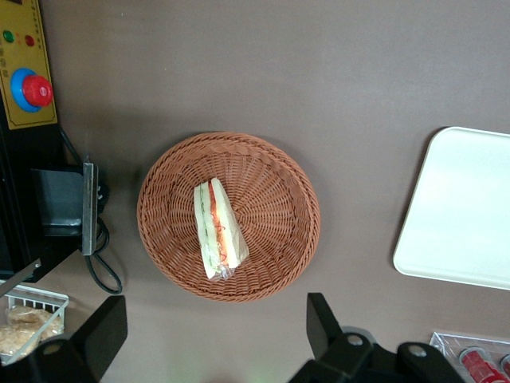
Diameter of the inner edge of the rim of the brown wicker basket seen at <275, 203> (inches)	10.8 inches
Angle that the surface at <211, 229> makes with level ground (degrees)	39°
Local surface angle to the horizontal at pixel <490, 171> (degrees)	0°
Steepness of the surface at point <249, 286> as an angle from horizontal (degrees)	52°
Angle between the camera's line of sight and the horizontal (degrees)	72°
